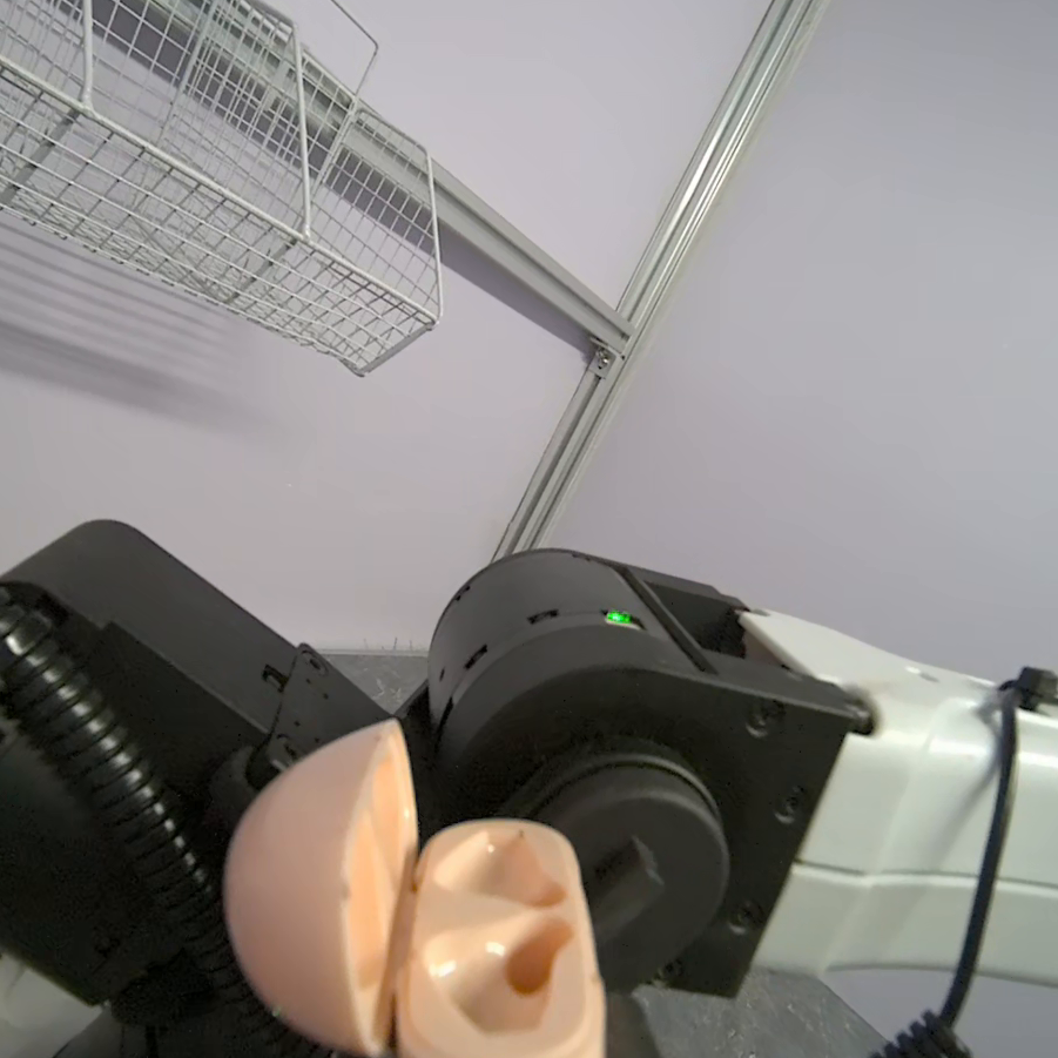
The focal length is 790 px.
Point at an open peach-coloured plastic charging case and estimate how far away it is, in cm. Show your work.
Pixel: (486, 979)
Endpoints: (353, 1053), (581, 890)
Apparent size = √((581 − 353)² + (1053 − 890)²) = 280 px
Real size ≈ 2.6 cm
Distance = focal length × real size / apparent size = 790 × 2.6 / 280 = 7.3 cm
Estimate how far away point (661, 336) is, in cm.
88.7
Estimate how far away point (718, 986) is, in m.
0.13
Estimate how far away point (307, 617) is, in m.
0.77
